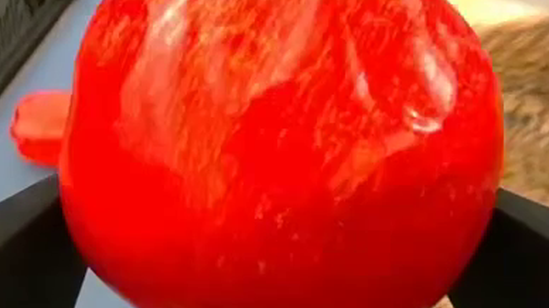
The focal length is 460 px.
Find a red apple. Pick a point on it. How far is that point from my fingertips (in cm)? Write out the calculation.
Where the fingertips would meet: pixel (255, 184), depth ≈ 11.0 cm
Red apple: pixel (280, 130), depth ≈ 6.3 cm
Forward = object depth − fingertip depth = 6.3 − 11.0 = -4.7 cm
Right of the fingertips ≈ -0.1 cm
Down from the fingertips ≈ -1.5 cm
Distance = √(forward² + right² + down²) = √((-4.7)² + (-0.1)² + (-1.5)²) = 4.9 cm
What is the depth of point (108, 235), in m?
0.07
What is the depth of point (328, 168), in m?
0.06
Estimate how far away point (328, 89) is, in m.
0.06
